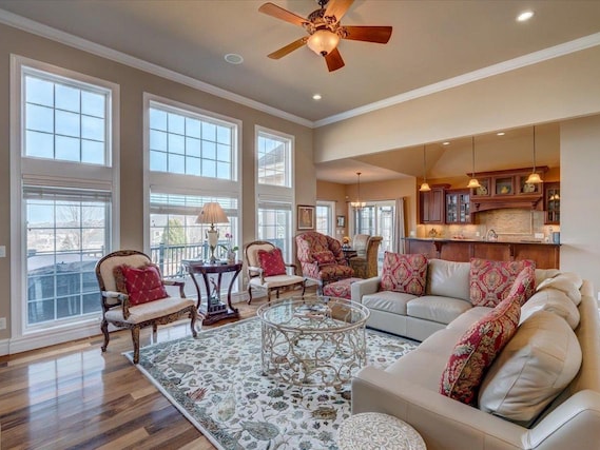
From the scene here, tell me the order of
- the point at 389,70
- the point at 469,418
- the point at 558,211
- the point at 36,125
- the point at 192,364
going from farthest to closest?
the point at 558,211 > the point at 389,70 > the point at 36,125 > the point at 192,364 > the point at 469,418

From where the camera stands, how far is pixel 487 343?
51.9 inches

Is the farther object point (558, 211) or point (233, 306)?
point (558, 211)

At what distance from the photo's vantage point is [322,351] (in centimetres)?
312

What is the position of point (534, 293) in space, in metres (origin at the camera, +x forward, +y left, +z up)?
(2.47, -1.90, -0.56)

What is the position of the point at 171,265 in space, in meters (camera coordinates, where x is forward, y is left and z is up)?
(4.52, 1.89, -0.59)

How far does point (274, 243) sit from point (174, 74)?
325 cm

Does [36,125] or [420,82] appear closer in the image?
[36,125]

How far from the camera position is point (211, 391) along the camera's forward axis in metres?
2.46

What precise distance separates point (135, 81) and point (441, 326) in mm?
4779

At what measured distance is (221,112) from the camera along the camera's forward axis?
5.03 m

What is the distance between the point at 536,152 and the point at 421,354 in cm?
744

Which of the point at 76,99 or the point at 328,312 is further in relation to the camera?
the point at 76,99

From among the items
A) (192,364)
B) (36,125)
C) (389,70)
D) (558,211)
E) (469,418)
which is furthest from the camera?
(558,211)

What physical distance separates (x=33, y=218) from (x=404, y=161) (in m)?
7.33

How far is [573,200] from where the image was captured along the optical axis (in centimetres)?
450

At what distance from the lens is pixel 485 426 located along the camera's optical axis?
1152 mm

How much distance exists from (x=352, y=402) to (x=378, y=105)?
16.3 ft

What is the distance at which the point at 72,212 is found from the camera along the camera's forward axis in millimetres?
3692

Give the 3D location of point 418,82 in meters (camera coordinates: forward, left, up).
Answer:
(4.58, -1.78, 2.14)

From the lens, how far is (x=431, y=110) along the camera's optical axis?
4728mm

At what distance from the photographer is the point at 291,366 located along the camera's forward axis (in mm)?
2731

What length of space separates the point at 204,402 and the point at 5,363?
225 centimetres
